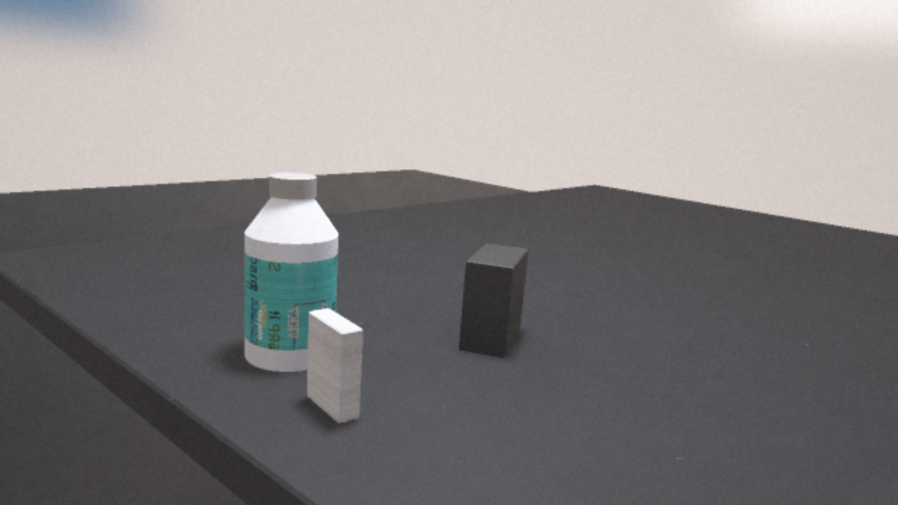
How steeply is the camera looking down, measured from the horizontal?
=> 14 deg.
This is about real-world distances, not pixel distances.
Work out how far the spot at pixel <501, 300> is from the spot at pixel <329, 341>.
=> 14.6 centimetres.
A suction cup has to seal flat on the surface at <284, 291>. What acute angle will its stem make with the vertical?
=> 90 deg.
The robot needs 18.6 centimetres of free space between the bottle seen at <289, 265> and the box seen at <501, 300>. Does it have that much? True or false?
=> False.
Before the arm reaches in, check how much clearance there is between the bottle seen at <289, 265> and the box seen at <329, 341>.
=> 3.5 centimetres.
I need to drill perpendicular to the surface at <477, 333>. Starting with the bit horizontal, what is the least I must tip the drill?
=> 0 deg.
